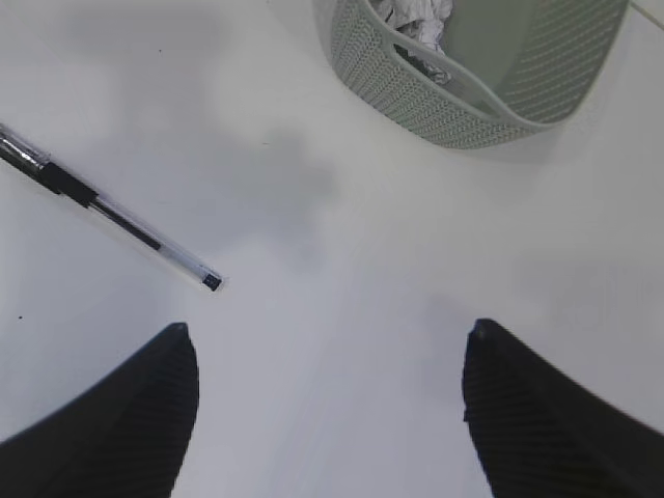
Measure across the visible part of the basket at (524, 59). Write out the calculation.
Actual span ~ 15.3 cm
Edge pixels: (338, 74), (597, 74)
Span in pixels = 597 - 338 = 259 px
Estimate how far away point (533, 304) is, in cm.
36.4
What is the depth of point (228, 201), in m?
0.311
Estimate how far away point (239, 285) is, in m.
0.305
